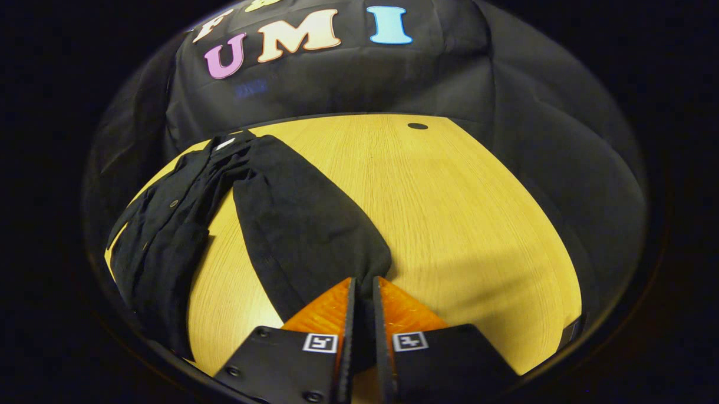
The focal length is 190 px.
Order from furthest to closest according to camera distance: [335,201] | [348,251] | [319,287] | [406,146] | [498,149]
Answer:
1. [498,149]
2. [406,146]
3. [335,201]
4. [348,251]
5. [319,287]

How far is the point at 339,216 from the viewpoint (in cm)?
20.4

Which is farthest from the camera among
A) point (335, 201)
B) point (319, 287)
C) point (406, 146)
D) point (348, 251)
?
point (406, 146)

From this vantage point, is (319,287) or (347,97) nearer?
(319,287)

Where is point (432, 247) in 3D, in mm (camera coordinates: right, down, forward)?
(75, 52, 186)

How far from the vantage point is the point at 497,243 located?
17.8 centimetres

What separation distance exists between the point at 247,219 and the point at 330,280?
137 millimetres

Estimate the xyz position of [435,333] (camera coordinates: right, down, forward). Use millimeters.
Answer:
(33, 61, 59)

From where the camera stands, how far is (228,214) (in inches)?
9.24

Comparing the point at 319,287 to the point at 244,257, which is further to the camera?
the point at 244,257

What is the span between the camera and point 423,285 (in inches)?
6.06

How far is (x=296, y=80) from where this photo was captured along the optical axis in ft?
2.12

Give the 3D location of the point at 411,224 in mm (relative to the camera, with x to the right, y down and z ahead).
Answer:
(59, 28, 212)

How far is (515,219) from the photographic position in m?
0.20

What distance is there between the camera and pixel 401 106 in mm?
734

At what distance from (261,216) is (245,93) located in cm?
86.7

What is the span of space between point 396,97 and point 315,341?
0.88m

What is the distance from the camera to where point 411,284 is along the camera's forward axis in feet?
0.51

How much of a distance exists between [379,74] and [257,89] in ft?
1.76

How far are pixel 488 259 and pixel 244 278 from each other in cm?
25.6

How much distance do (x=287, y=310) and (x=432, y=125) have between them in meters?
0.57

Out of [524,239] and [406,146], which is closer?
[524,239]

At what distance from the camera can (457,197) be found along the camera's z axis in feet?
0.80
